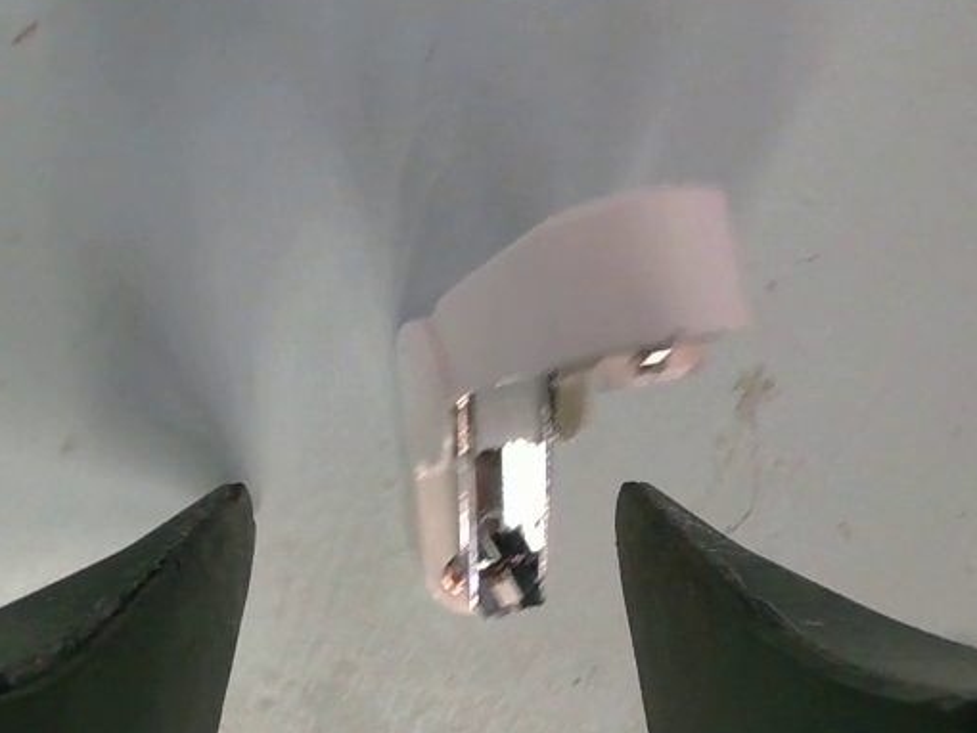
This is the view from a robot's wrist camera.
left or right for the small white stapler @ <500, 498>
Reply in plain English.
Relative to the gripper, the small white stapler @ <500, 498> is on the right.
